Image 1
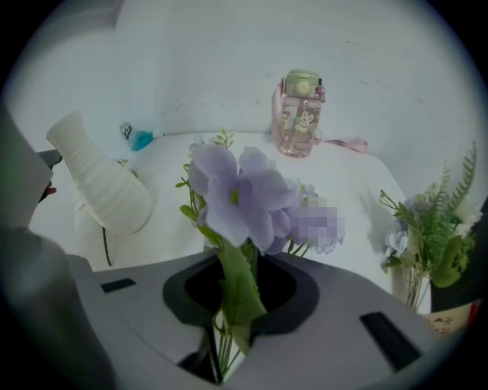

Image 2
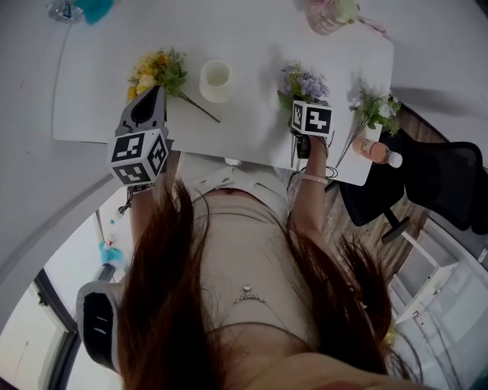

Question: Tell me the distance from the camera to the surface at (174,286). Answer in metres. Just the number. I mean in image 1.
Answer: 0.046

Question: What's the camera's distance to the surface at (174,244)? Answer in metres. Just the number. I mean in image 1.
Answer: 0.140

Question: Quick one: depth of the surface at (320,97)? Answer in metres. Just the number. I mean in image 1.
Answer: 0.152

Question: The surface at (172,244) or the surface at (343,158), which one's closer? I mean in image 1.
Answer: surface at (172,244)

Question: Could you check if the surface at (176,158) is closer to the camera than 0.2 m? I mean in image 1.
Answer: No.

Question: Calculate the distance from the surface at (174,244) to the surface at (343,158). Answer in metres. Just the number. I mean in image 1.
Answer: 0.410

